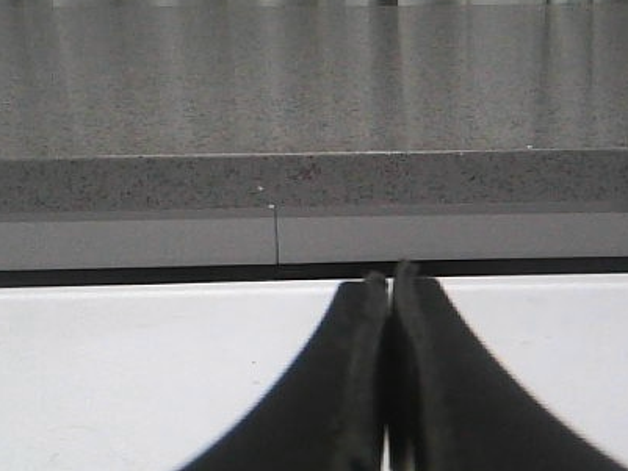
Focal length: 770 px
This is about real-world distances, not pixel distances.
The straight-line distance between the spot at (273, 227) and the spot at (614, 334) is twenty-four centimetres.
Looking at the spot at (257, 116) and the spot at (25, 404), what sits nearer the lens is the spot at (25, 404).
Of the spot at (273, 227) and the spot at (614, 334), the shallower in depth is the spot at (614, 334).
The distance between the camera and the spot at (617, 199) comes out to fifty-one centimetres.
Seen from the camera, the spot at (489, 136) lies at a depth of fifty-three centimetres.
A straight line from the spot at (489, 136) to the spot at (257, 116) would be eighteen centimetres long.
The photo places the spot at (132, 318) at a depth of fifty-three centimetres.
